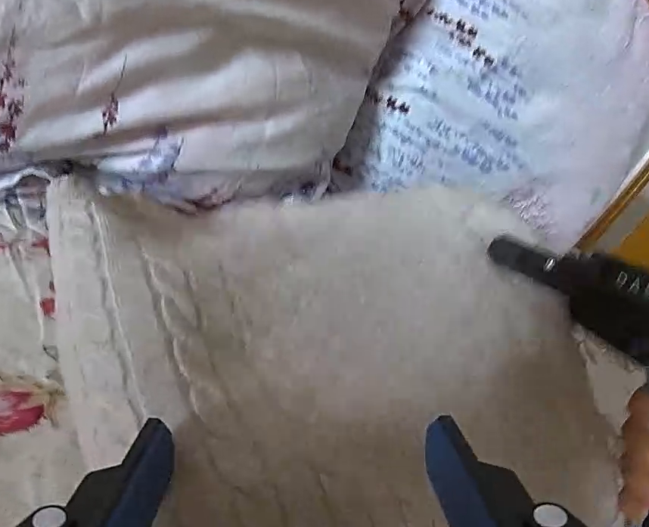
The lavender-sprig pillow at pixel x=77, y=7 vs the blue-patterned pillow at pixel x=516, y=67, which is nearer the lens?
(A) the lavender-sprig pillow (B) the blue-patterned pillow

(A) the lavender-sprig pillow

Pixel x=576, y=118 vs pixel x=372, y=35, which is nearer the lens?
(A) pixel x=372, y=35 (B) pixel x=576, y=118

(A) pixel x=372, y=35

Pixel x=277, y=181 vs pixel x=136, y=4, which is nearer the lens?
(A) pixel x=277, y=181 (B) pixel x=136, y=4

(B) pixel x=136, y=4

Pixel x=315, y=493 vs pixel x=583, y=147, which is nearer the lens?
(A) pixel x=583, y=147 (B) pixel x=315, y=493

(B) pixel x=315, y=493

Pixel x=312, y=373 is how far from the camera?
(A) 0.170 m (B) 0.086 m (C) 0.238 m (D) 0.121 m

(A) 0.170 m

Using depth, how far is pixel x=583, y=147 from the blue-patterned pillow at pixel x=516, y=67?
(A) 0.132 m (B) 0.275 m

(A) 0.132 m

